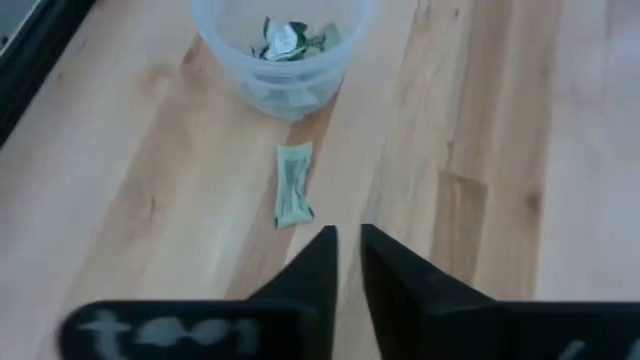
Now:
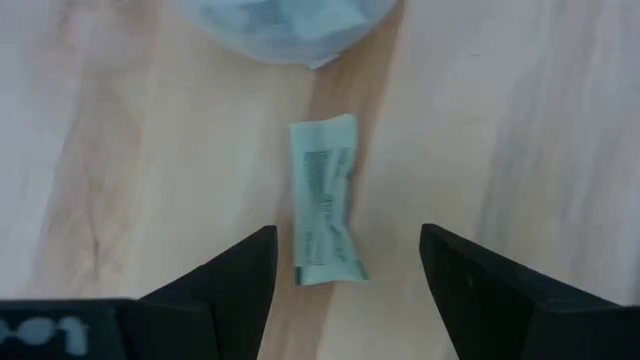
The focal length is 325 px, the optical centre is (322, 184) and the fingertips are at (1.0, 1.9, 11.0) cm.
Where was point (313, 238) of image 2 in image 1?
[285, 201]
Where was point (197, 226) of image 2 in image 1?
[219, 193]
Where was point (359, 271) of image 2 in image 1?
[309, 213]
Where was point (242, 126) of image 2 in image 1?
[252, 145]
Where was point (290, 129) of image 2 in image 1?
[277, 148]
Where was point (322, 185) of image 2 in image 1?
[293, 174]
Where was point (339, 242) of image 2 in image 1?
[300, 200]
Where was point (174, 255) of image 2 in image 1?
[203, 208]
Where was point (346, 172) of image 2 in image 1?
[305, 169]
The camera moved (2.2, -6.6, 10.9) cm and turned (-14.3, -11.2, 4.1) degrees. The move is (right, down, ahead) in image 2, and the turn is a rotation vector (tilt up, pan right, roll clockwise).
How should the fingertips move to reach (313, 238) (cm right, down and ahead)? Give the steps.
In image 1: (285, 201)
Lens distortion: small
Corrected for the turn = (285, 201) rotated by (14.3, 11.2, -4.1) degrees = (347, 119)
Parallax in y = 119 - 238 = -119 px
Pixels from centre = 119 - 184 = -65 px
Depth = (focal length × move down - pixels from centre × move ahead) / parallax = (325 × (-6.6) - (-65) × 10.9) / (-119) = (-2145 - (-708.5)) / (-119) = -1436.5 / (-119) = 12.1 cm
Right of the camera = (x - centre x) × depth / focal length = (313 - 322) × 12.1 / 325 = -0.3 cm
Down from the camera = (y - centre y) × depth / focal length = (238 - 184) × 12.1 / 325 = 2.0 cm
From the fingertips = (right, down, depth) - fingertips = (-0.3, 2.0, 12.1) - (1.0, 1.9, 11.0) = (-1.3, 0.1, 1.1) cm
Would closing now pinch that exact spot? maybe
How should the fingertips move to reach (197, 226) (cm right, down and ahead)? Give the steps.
In image 1: (219, 193)
Lens distortion: small
Corrected for the turn = (219, 193) rotated by (14.3, 11.2, -4.1) degrees = (282, 117)
Parallax in y = 117 - 226 = -109 px
Pixels from centre = 117 - 184 = -67 px
Depth = (focal length × move down - pixels from centre × move ahead) / parallax = (325 × (-6.6) - (-67) × 10.9) / (-109) = (-2145 - (-730.3)) / (-109) = -1414.7 / (-109) = 13.0 cm
Right of the camera = (x - centre x) × depth / focal length = (197 - 322) × 13.0 / 325 = -5.0 cm
Down from the camera = (y - centre y) × depth / focal length = (226 - 184) × 13.0 / 325 = 1.7 cm
From the fingertips = (right, down, depth) - fingertips = (-5.0, 1.7, 13.0) - (1.0, 1.9, 11.0) = (-6.0, -0.2, 2.0) cm
Would closing now pinch that exact spot? no
